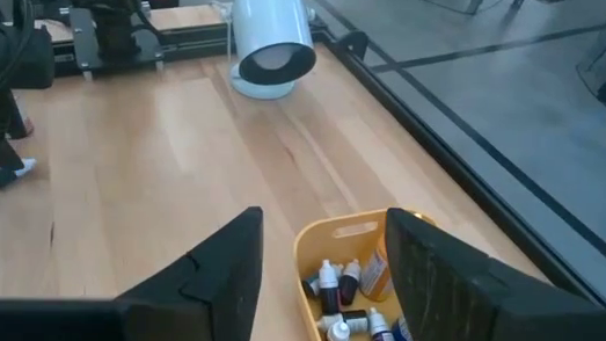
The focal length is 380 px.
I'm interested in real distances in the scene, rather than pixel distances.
| est. distance point [472, 59] to point [217, 269] | 301 cm |
| depth at point [338, 86] | 63 cm |
| point [262, 323] depth | 35 cm |
| camera depth of point [552, 179] | 195 cm |
| point [217, 269] observed depth | 7 cm |
| point [50, 252] camera range | 36 cm |
| point [265, 22] z distance from camera | 47 cm |
